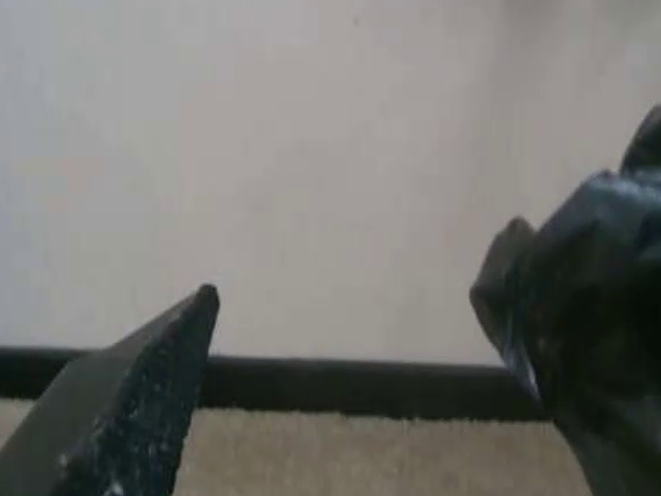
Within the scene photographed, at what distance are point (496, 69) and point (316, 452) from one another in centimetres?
35.0

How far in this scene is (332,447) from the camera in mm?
619

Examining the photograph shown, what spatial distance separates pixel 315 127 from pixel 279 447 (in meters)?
0.262

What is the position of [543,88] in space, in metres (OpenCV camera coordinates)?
(0.200, -0.112, 0.512)

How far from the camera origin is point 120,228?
0.617m

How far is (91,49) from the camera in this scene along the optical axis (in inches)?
21.76

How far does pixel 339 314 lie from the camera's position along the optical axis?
0.622m

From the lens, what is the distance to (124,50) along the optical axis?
54.9 cm

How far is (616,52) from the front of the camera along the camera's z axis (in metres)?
0.491

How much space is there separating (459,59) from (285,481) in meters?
0.359

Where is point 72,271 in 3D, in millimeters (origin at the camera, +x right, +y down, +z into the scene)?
(-274, 19, 645)

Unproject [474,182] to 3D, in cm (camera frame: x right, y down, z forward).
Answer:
(14.4, -4.8, 55.3)

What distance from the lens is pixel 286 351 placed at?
64.4 centimetres

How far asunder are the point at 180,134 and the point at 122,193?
83 mm

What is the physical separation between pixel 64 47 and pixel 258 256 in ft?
0.758

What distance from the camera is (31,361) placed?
2.246ft

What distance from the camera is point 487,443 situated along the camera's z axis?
61.3cm

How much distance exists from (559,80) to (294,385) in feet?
1.220
